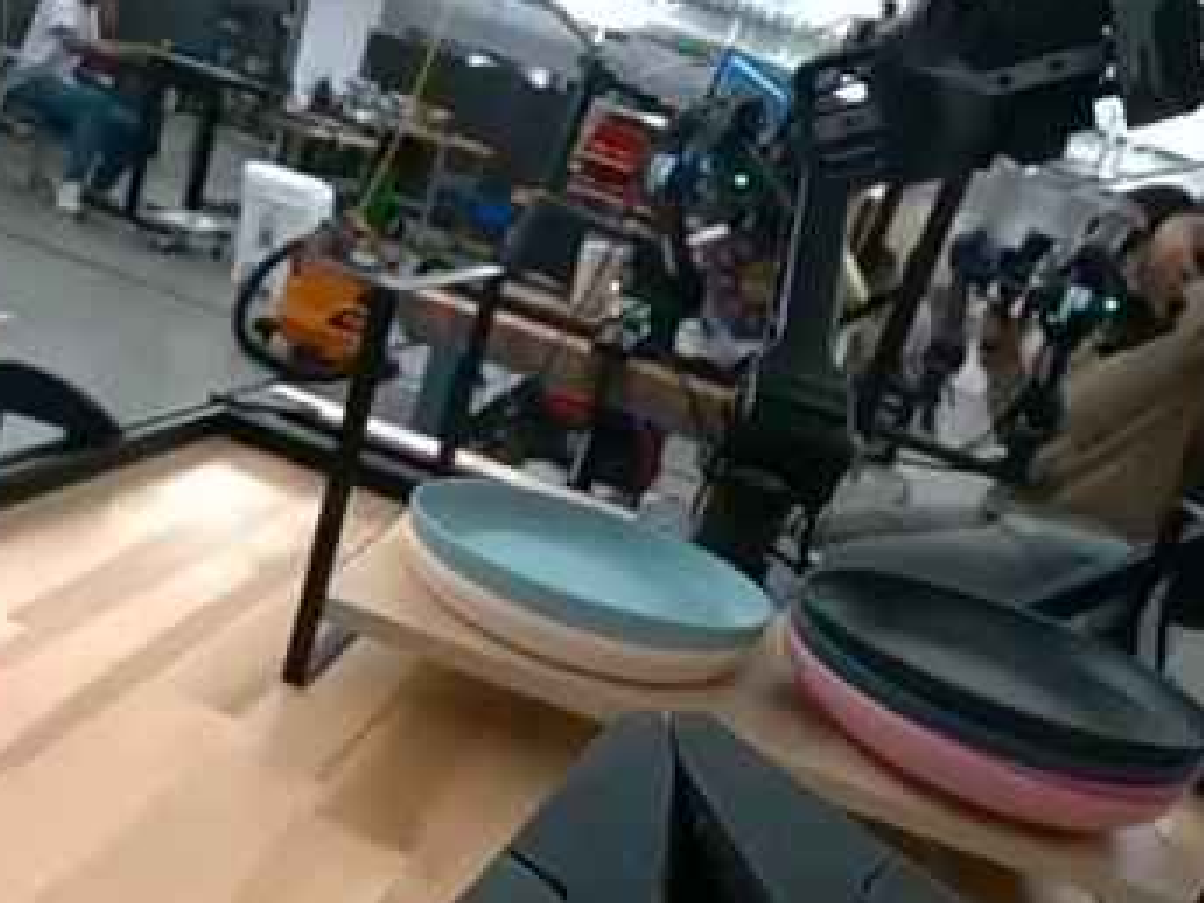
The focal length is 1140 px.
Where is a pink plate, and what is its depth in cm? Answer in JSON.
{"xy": [1083, 806], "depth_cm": 45.5}
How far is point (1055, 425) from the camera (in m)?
1.94
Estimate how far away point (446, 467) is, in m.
0.80
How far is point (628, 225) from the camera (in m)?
2.15
